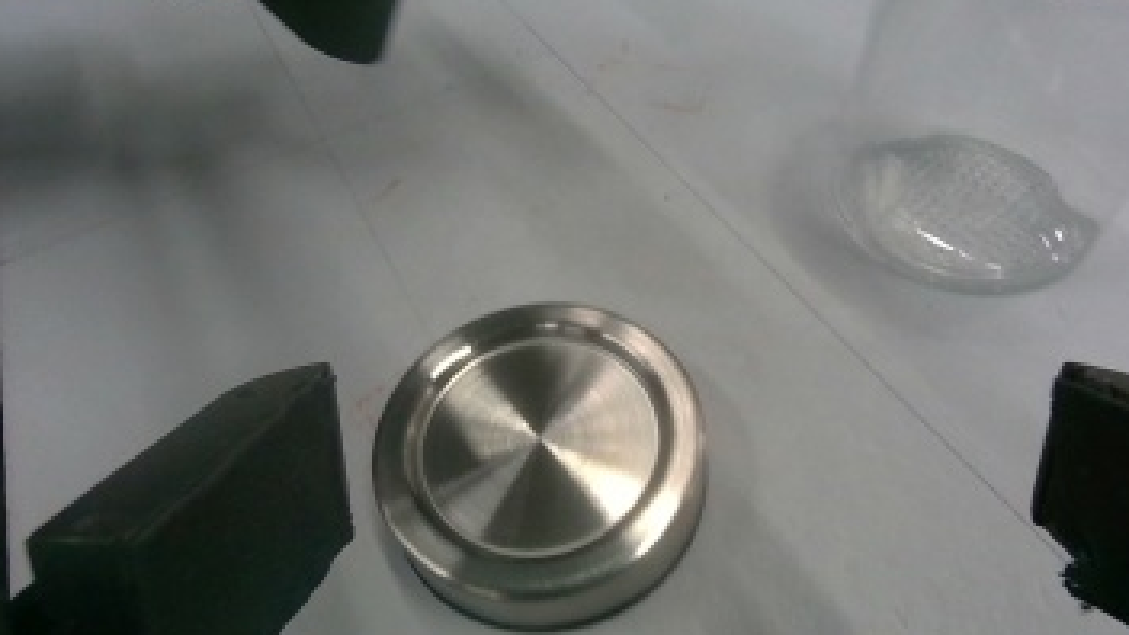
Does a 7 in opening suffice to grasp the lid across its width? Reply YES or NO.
YES
